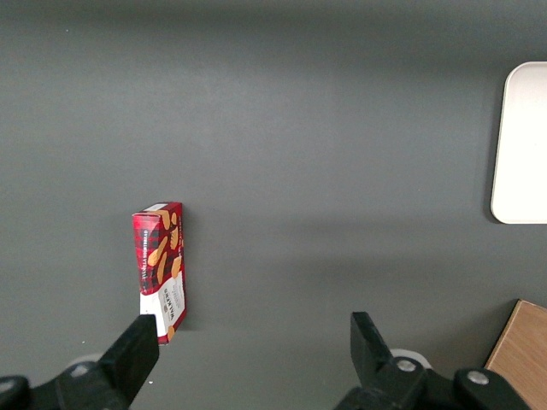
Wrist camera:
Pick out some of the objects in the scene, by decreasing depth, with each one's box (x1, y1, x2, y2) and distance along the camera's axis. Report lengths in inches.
- white plastic tray: [491, 62, 547, 224]; 21.3 in
- brown wooden block: [485, 300, 547, 410]; 21.1 in
- red shortbread cookie box: [132, 202, 186, 344]; 17.9 in

